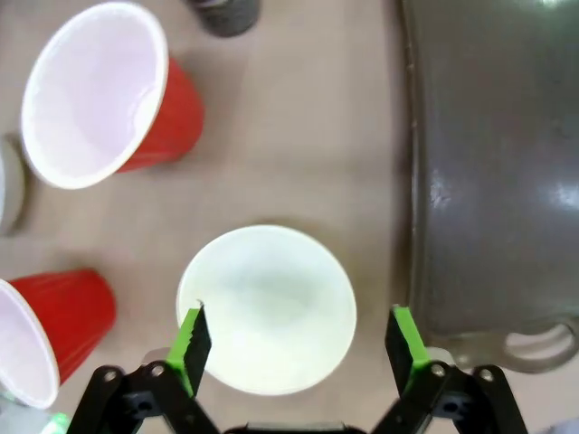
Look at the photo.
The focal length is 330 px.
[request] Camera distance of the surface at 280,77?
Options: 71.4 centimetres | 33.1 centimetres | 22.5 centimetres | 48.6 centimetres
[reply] 22.5 centimetres
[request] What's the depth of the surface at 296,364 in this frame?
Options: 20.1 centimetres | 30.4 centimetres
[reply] 20.1 centimetres
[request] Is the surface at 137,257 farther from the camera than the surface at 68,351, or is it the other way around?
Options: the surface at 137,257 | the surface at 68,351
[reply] the surface at 137,257
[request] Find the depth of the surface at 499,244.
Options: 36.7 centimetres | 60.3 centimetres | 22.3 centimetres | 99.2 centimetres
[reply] 22.3 centimetres
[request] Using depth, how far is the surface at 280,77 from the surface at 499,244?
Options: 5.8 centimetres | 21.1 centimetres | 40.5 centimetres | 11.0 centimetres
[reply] 21.1 centimetres
